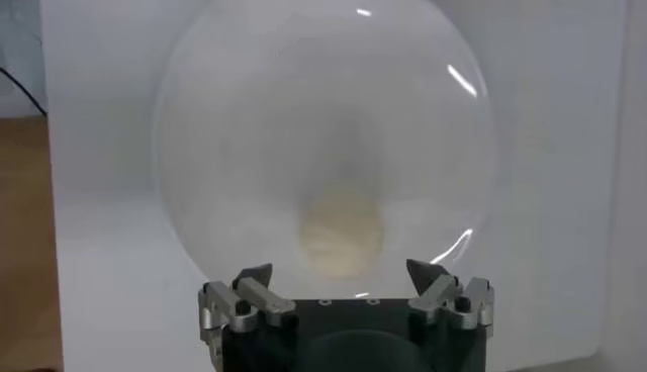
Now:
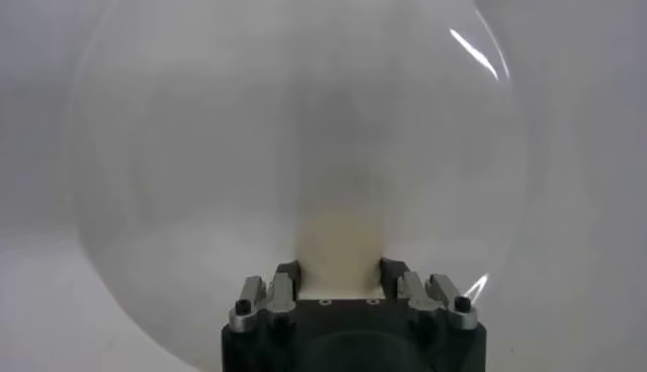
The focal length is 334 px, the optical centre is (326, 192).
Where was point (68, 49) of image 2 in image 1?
[153, 52]
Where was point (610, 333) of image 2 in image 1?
[556, 304]
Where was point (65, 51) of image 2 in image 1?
[150, 53]
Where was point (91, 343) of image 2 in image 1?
[153, 283]
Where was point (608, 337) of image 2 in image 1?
[554, 307]
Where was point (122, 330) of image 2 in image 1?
[177, 274]
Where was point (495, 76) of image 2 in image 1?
[477, 94]
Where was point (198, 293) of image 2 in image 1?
[238, 249]
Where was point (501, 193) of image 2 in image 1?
[477, 186]
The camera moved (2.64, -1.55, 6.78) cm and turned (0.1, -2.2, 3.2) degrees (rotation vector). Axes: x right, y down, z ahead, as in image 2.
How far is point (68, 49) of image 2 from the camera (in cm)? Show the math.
Match in image 1: (153, 52)
Lens distortion: small
With the camera's turn undone = (153, 52) rotated by (-0.1, 2.2, -3.2) degrees = (162, 65)
Shift in x = 162 - 68 = 94 px
Pixels from centre = 162 - 326 = -164 px
Depth = (focal length * move right - pixels from centre * move ahead) / shift = (334 * 2.64 - (-164) * 6.78) / 94 = (881.76 - (-1111.92)) / 94 = 1993.68 / 94 = 21.2 cm
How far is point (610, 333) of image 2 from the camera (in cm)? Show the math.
Match in image 1: (556, 304)
Lens distortion: small
With the camera's turn undone = (556, 304) rotated by (-0.1, 2.2, -3.2) degrees = (582, 294)
Shift in y = 294 - 333 = -39 px
Pixels from centre = 294 - 192 = 102 px
Depth = (focal length * move down - pixels from centre * move ahead) / shift = (334 * (-1.55) - 102 * 6.78) / (-39) = (-517.7 - 691.56) / (-39) = -1209.26 / (-39) = 31.0 cm
